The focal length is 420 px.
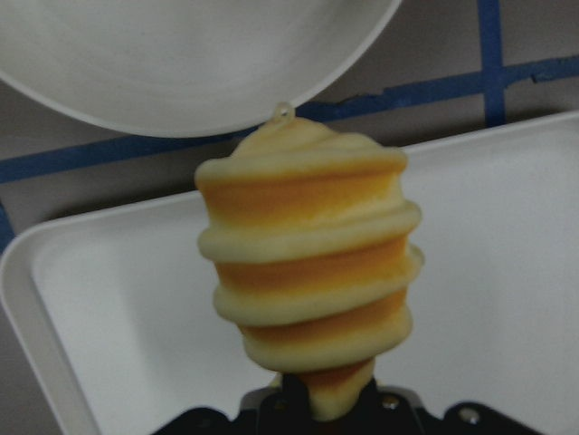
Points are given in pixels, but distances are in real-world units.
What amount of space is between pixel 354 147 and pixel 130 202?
129 mm

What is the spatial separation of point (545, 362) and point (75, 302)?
26.3cm

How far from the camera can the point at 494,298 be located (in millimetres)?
228

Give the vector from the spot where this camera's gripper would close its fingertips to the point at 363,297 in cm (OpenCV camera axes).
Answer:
(0.7, -3.8, -4.8)

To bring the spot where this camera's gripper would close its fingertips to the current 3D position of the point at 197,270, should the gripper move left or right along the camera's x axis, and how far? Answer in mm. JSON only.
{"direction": "left", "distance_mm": 59}

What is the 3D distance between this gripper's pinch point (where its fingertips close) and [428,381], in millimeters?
110

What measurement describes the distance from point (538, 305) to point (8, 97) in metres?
0.284

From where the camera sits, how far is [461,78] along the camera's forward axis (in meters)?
0.194

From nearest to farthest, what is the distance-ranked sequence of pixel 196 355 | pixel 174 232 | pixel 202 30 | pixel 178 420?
pixel 178 420 < pixel 202 30 < pixel 174 232 < pixel 196 355

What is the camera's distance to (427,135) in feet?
0.658

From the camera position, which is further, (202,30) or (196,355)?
(196,355)

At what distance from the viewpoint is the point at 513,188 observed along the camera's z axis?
210 millimetres

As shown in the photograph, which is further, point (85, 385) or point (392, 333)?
point (85, 385)

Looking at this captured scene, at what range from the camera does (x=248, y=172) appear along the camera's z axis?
0.106 meters

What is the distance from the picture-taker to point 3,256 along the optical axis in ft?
0.618

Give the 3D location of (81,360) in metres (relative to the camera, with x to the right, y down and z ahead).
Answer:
(-0.112, 0.076, 0.219)

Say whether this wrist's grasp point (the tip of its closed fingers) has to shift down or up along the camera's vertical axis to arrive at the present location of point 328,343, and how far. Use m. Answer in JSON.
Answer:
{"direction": "up", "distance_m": 0.025}

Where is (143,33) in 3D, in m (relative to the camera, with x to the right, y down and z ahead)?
(-0.063, -0.076, 0.174)

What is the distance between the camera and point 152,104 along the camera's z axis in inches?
6.82

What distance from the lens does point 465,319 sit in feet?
0.757

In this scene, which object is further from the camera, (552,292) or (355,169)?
(552,292)

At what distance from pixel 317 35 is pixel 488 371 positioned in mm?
206

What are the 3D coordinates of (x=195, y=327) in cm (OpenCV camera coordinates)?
(-5.2, 5.9, 21.8)

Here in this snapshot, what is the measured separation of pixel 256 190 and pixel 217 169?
13 mm

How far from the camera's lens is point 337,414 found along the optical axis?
4.81 inches

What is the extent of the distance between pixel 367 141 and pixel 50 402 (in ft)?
0.682

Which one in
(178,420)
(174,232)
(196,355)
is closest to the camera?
(178,420)
